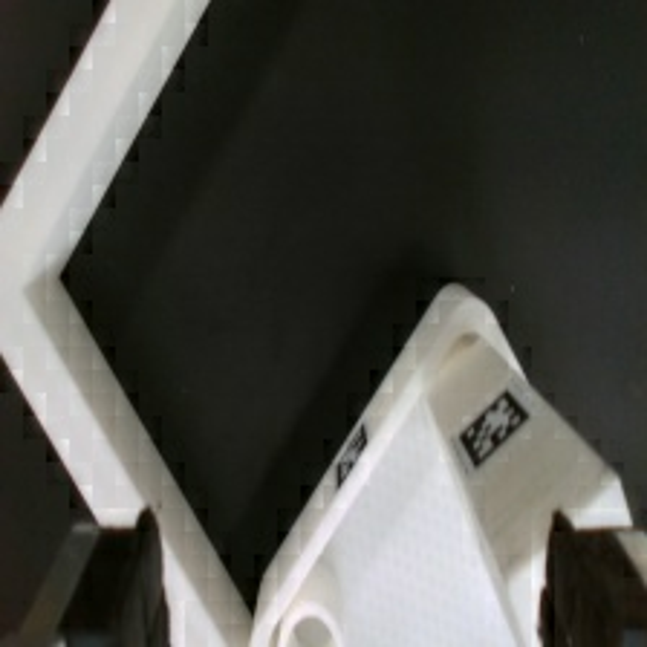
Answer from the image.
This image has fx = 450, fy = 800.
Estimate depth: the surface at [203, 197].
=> I'd say 23.6 cm.
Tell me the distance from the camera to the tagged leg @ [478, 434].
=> Roughly 17.3 cm from the viewpoint.
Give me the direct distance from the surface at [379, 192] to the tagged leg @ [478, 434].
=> Looks like 9.1 cm.
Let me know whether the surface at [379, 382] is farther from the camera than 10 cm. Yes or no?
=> yes
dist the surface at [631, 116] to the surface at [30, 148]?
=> It's about 30.4 cm.
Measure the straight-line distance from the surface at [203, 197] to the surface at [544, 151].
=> Straight line: 17.4 cm.
